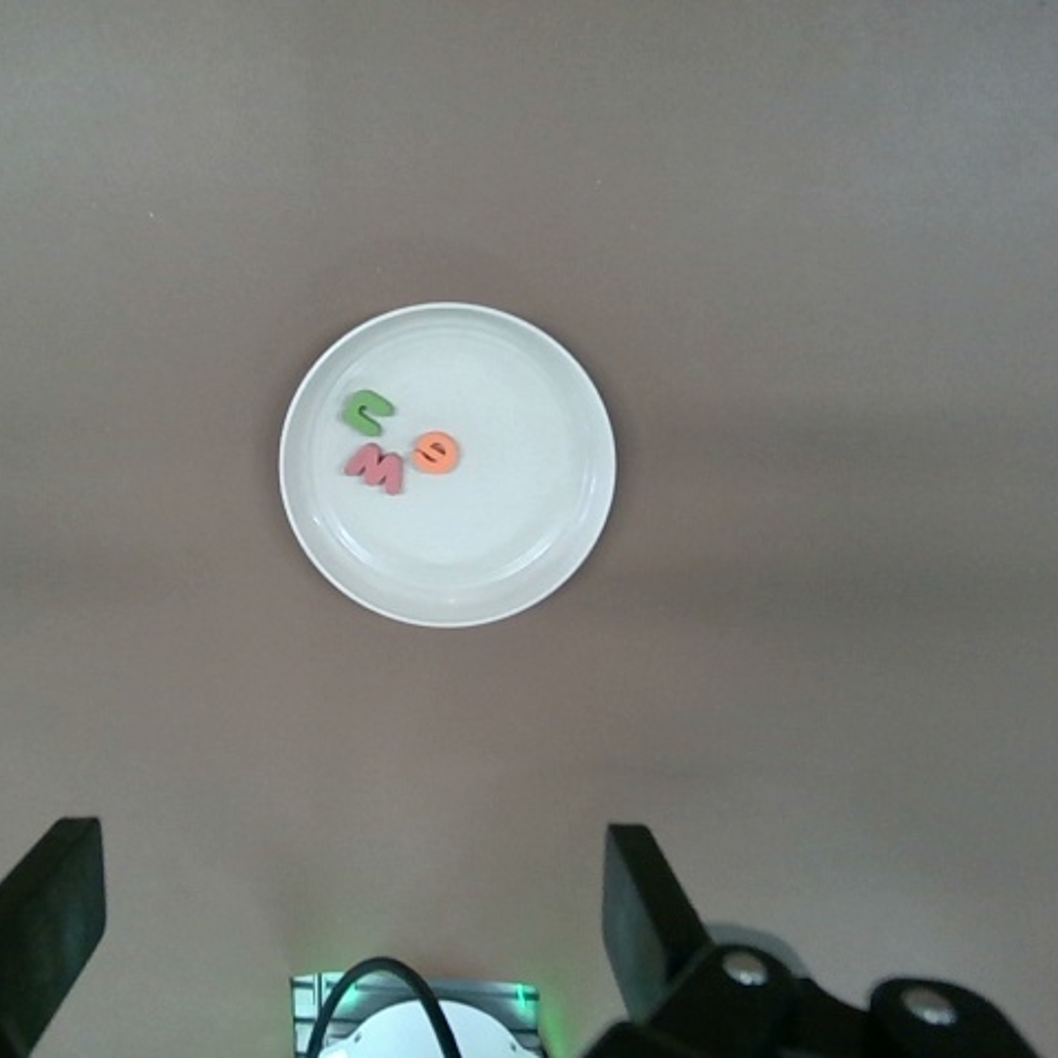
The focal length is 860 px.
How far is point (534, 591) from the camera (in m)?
0.53
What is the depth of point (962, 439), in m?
0.50
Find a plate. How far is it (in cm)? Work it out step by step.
Pixel: (479, 552)
Endpoints: (278, 465), (616, 465)
Apparent span = 616 − 278 = 338 px
Physical span ≈ 19.9 cm
Depth = focal length × physical span ÷ apparent span = 860 × 19.9 ÷ 338 = 50.6 cm
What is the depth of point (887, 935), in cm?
62.7
